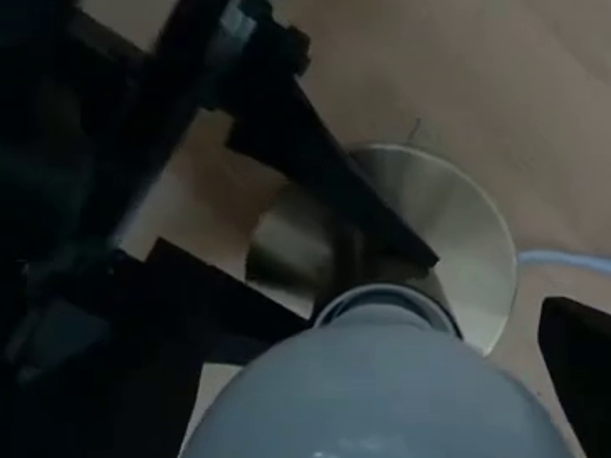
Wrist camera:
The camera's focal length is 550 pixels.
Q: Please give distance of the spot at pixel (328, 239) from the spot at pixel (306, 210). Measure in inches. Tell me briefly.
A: From the spot at pixel (328, 239) to the spot at pixel (306, 210) it is 0.5 inches.
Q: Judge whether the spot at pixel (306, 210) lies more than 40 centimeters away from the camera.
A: No.
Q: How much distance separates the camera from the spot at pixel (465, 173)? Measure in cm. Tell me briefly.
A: From where the picture was taken, the spot at pixel (465, 173) is about 20.0 centimeters away.
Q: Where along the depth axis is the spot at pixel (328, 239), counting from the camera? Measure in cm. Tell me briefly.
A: The spot at pixel (328, 239) is at a depth of 20.2 centimeters.
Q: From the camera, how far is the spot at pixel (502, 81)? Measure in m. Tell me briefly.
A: The distance between the lens and the spot at pixel (502, 81) is 0.191 meters.
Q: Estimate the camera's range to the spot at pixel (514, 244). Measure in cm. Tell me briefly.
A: The distance from the camera to the spot at pixel (514, 244) is 20.3 centimeters.
